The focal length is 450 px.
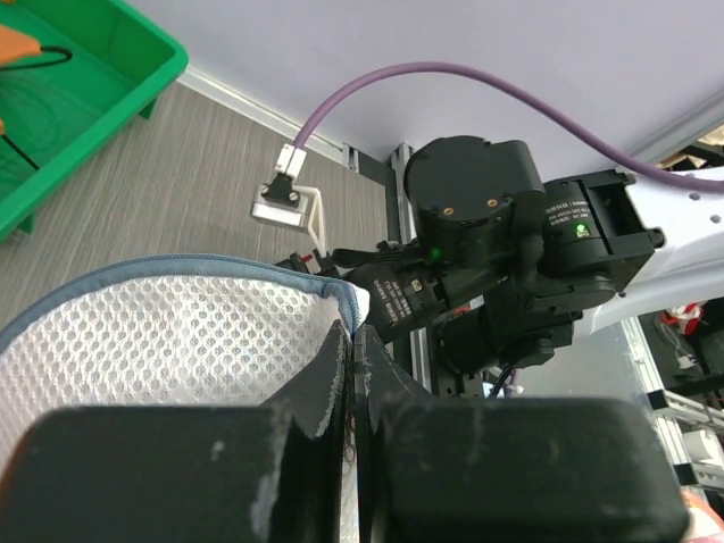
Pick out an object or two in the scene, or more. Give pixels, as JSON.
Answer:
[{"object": "mesh", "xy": [169, 340]}]

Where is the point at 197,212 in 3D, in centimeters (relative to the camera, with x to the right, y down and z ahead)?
(-14.4, -5.1, 38.9)

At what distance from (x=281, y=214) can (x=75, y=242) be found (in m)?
0.155

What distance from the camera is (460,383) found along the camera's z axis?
1.546 feet

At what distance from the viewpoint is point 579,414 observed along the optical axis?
33 mm

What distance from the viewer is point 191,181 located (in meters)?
0.401

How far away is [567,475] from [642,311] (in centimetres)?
40.3

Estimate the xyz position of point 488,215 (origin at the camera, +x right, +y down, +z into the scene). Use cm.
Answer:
(6.2, -2.8, 21.8)

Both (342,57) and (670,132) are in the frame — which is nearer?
(342,57)

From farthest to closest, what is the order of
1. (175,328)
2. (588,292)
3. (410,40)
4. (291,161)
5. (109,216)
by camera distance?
(410,40)
(109,216)
(291,161)
(588,292)
(175,328)

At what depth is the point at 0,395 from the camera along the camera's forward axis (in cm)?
13.8

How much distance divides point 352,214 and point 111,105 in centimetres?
25.3

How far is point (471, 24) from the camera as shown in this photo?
50.4 cm

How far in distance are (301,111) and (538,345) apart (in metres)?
0.417

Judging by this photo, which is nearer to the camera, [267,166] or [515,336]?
[515,336]

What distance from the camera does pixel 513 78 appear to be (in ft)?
1.847

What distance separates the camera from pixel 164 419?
3.3 centimetres

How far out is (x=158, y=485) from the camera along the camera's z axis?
30mm
